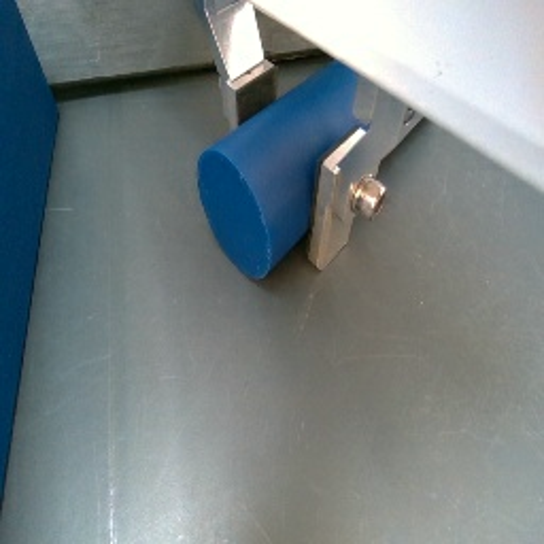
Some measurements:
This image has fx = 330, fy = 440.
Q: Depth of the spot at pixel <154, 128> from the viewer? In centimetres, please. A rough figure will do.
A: 18 cm
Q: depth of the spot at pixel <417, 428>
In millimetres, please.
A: 108 mm
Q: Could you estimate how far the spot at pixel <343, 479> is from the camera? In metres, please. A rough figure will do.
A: 0.10 m
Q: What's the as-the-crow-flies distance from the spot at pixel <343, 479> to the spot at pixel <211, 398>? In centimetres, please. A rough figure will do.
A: 5 cm
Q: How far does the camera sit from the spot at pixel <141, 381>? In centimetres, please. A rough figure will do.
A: 11 cm
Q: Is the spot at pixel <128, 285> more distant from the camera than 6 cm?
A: Yes
